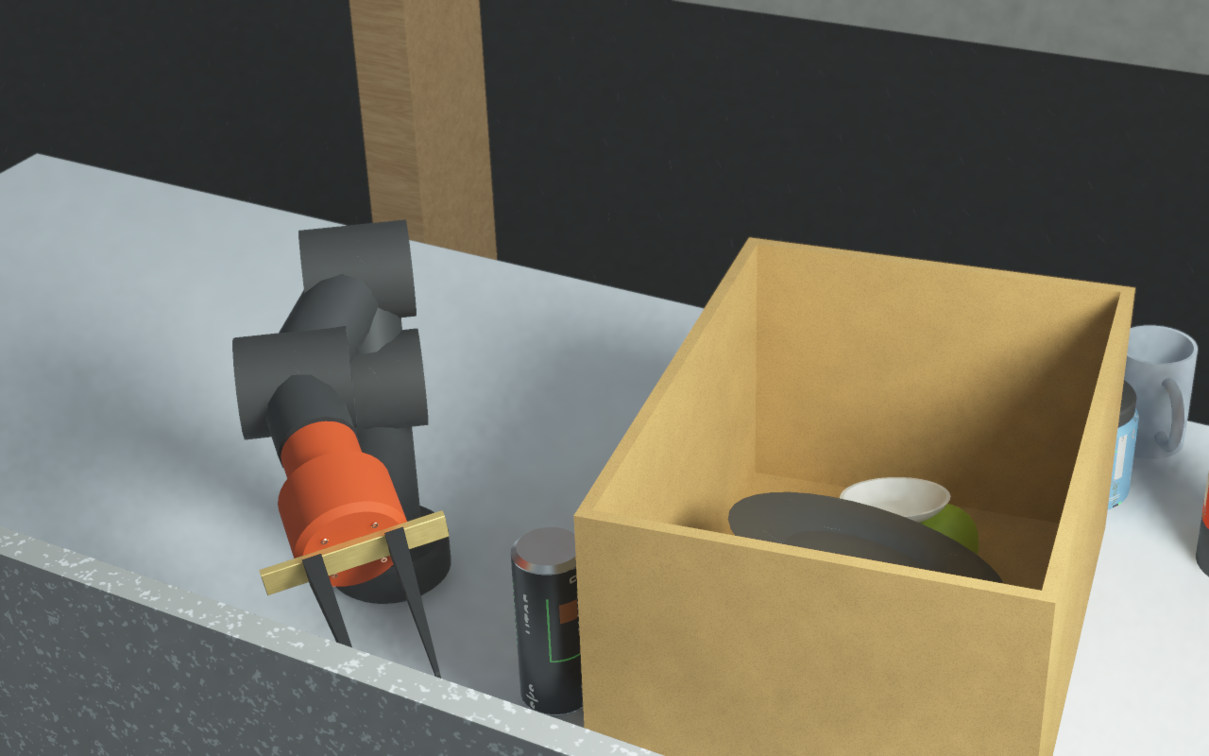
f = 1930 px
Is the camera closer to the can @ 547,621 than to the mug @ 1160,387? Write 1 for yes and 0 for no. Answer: 1
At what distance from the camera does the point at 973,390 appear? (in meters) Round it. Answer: About 1.5 meters.
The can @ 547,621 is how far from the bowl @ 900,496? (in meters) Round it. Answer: About 0.3 meters.
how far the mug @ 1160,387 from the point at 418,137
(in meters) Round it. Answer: About 1.9 meters.
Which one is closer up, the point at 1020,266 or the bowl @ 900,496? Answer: The bowl @ 900,496.
